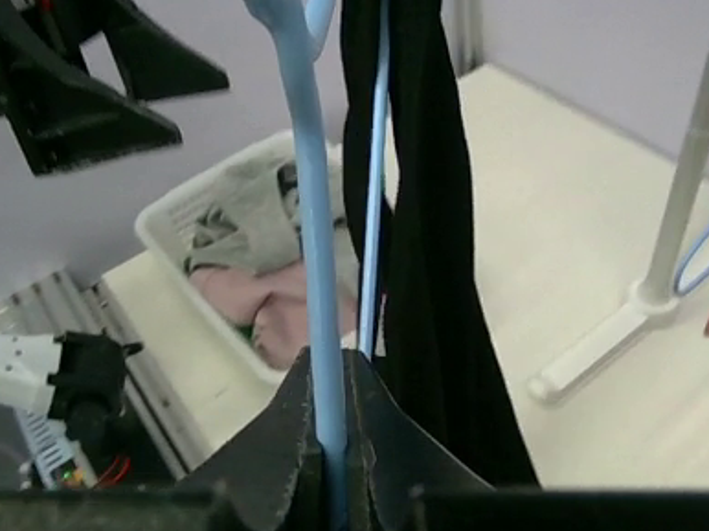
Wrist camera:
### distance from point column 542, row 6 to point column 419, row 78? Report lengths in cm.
90.9 centimeters

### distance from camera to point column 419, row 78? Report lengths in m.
0.207 meters

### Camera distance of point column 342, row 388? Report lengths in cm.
11.2 centimeters

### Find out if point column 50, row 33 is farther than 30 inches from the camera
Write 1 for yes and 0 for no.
0

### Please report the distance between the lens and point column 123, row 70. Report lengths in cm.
49.0 centimeters

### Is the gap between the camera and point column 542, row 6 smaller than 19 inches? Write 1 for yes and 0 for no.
0

